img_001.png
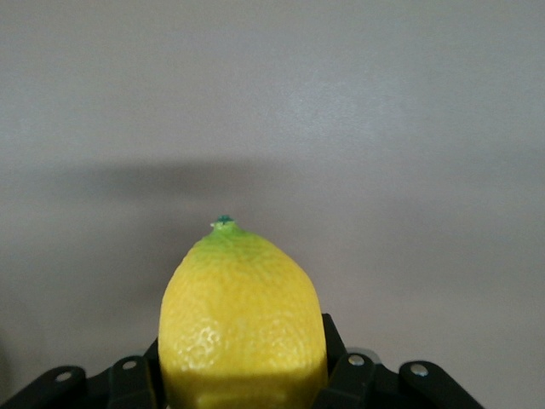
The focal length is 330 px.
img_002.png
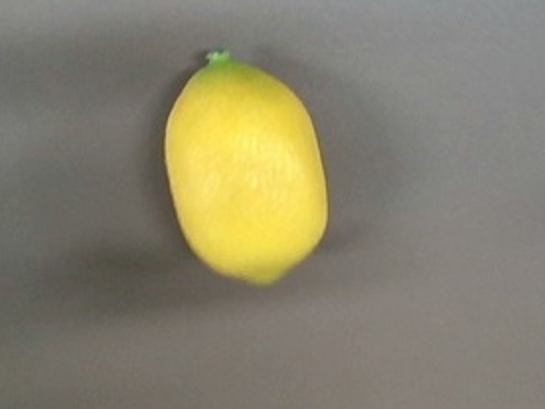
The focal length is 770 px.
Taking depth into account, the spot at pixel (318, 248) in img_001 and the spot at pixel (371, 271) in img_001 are 5.3 cm apart.
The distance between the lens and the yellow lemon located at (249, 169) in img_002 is 27.7 cm.
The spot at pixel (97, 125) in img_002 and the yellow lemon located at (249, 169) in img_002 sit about 8.4 cm from each other.
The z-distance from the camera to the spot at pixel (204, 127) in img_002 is 27.8 cm.
